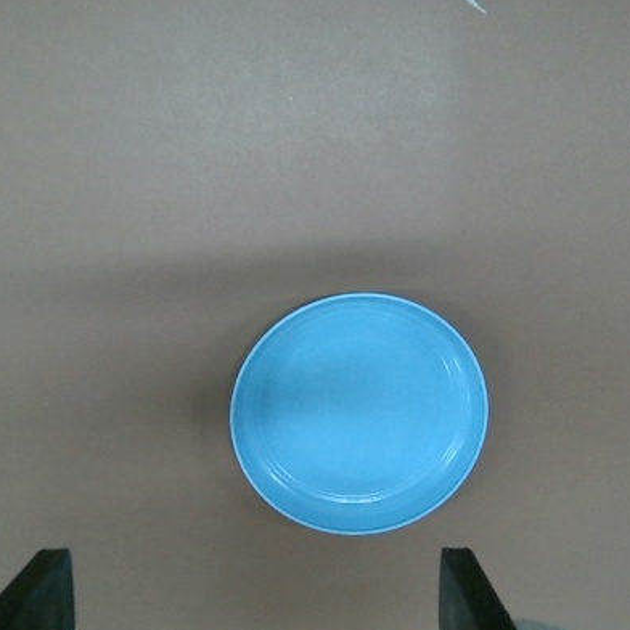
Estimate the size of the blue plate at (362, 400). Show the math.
Real span ≈ 19.5 cm
Edge pixels: (270, 503), (447, 325)
Span in the image = √((447 - 270)² + (503 - 325)²) = 251 px
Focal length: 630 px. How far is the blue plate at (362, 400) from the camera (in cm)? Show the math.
Depth = focal length · real span / span in the image = 630 · 19.5 / 251 = 48.9 cm
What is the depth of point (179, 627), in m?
0.542
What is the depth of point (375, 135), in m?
0.448
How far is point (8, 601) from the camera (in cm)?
12.3
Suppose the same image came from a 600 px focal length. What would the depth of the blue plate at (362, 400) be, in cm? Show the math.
Depth = focal length · real span / span in the image = 600 · 19.5 / 251 = 46.6 cm
